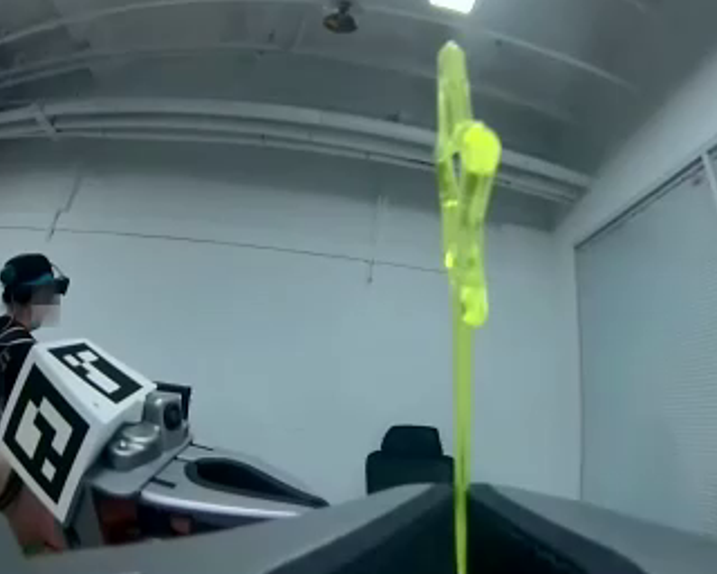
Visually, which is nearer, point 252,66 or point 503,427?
point 503,427

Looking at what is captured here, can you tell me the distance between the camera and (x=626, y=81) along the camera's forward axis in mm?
1326

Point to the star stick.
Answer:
(460, 422)

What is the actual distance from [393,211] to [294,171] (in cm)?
75.9

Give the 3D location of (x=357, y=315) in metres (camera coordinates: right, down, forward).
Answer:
(-0.010, 0.169, 2.089)

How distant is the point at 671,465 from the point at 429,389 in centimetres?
134.4

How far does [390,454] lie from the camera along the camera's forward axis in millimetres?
1731

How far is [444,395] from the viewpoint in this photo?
190.5 centimetres

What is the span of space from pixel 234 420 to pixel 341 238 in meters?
1.28

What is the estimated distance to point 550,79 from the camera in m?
2.04

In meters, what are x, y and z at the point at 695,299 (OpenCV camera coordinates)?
(1.361, 0.024, 0.948)

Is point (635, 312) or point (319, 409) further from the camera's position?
point (319, 409)

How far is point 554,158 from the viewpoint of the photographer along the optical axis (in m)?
2.26

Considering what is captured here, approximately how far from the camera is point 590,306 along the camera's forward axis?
1705 mm

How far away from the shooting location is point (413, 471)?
1.64 m

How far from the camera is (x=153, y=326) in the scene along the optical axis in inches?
82.67

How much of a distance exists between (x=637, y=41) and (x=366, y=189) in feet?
6.68

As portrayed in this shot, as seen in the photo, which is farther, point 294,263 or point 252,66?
point 252,66
